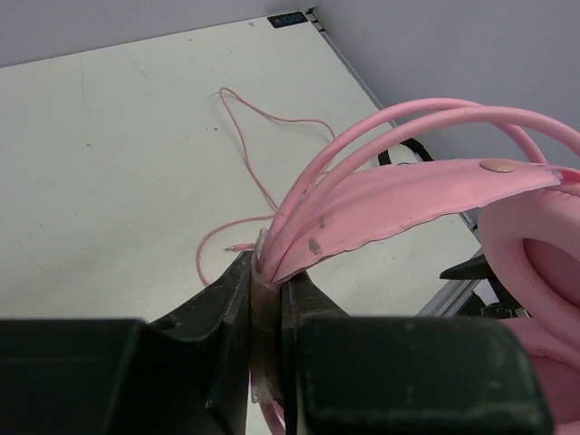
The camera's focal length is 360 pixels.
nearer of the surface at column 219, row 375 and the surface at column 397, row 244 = the surface at column 219, row 375
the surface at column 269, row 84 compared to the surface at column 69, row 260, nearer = the surface at column 69, row 260
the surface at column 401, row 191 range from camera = 117 millimeters
